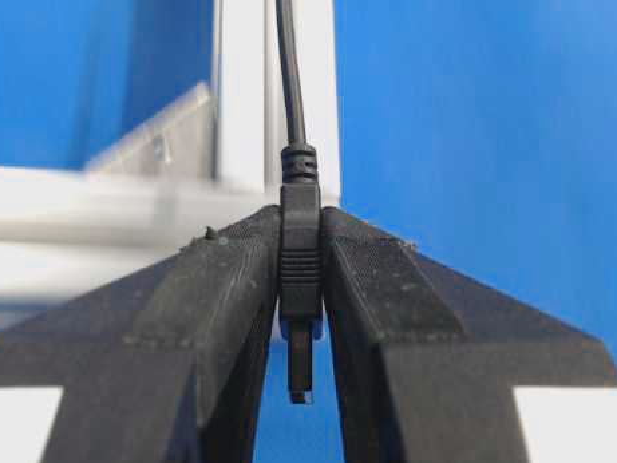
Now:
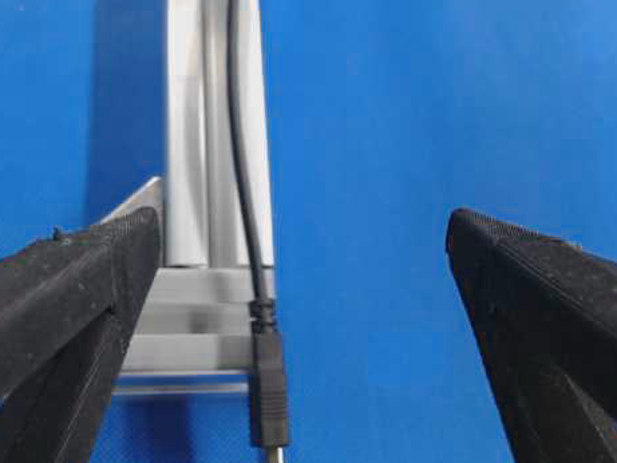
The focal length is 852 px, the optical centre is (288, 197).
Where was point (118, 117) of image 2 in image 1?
[160, 27]
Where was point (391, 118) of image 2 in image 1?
[466, 46]
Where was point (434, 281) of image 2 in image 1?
[514, 227]
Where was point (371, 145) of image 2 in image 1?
[444, 74]
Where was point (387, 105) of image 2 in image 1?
[462, 32]
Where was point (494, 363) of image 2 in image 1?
on the gripper
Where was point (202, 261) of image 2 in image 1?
[258, 181]
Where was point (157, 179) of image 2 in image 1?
[206, 88]
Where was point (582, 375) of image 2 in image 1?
on the gripper
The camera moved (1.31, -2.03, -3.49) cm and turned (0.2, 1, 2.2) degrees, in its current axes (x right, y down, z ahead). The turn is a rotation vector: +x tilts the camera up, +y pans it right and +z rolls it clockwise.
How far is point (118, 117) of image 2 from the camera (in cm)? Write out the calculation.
Match in image 1: (160, 27)
Lens distortion: small
With the camera's turn undone = (160, 27) rotated by (-0.2, -1, -2.2) degrees = (138, 35)
Parallax in y = 35 − 117 = -82 px
Pixels from centre = 35 − 197 = -162 px
Depth = (focal length × move down − pixels from centre × move ahead) ÷ parallax = (852 × (-2.03) − (-162) × (-3.49)) ÷ (-82) = (-1729.56 − 565.38) ÷ (-82) = -2294.94 ÷ (-82) = 28.0 cm
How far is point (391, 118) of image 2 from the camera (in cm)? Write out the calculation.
Match in image 1: (466, 46)
Lens distortion: small
With the camera's turn undone = (466, 46) rotated by (-0.2, -1, -2.2) degrees = (445, 43)
Parallax in y = 43 − 118 = -75 px
Pixels from centre = 43 − 197 = -154 px
Depth = (focal length × move down − pixels from centre × move ahead) ÷ parallax = (852 × (-2.03) − (-154) × (-3.49)) ÷ (-75) = (-1729.56 − 537.46) ÷ (-75) = -2267.02 ÷ (-75) = 30.2 cm
